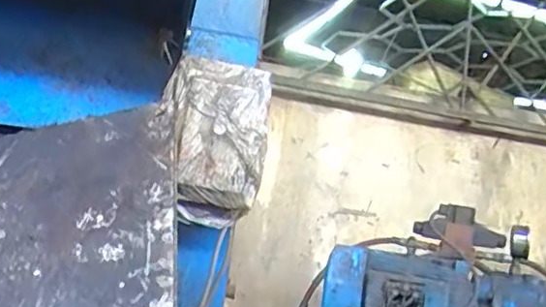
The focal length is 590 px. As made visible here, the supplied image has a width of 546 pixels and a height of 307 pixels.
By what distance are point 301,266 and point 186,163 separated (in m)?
0.81

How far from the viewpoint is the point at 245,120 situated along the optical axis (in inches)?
42.73

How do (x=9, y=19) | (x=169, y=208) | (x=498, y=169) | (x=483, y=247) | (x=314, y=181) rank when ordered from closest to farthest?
(x=169, y=208) → (x=9, y=19) → (x=483, y=247) → (x=314, y=181) → (x=498, y=169)

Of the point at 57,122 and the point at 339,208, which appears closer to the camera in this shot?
the point at 57,122

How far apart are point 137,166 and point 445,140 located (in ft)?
3.98

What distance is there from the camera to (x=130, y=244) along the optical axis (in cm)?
100.1

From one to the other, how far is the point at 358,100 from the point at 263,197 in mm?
431

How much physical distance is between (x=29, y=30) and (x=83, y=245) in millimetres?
440

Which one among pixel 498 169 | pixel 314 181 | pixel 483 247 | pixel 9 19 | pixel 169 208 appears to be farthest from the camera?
pixel 498 169

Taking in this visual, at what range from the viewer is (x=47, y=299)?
1.00m

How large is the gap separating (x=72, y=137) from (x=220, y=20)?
376 millimetres

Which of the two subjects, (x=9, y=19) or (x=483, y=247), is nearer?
(x=9, y=19)

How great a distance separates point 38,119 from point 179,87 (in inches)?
11.66

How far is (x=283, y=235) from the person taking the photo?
175.2cm

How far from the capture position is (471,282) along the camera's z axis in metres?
1.23

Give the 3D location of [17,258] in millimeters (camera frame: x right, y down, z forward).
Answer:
(-456, 187, 1036)

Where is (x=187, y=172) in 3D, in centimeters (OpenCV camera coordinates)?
(-15.8, 3.6, 107.7)

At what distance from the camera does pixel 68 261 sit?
1.02 metres

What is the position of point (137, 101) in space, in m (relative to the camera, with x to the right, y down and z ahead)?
(-0.262, -0.101, 1.128)

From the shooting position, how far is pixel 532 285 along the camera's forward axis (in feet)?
3.76

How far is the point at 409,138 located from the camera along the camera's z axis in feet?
6.26

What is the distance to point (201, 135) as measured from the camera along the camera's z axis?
1069 mm

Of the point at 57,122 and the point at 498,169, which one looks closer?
the point at 57,122
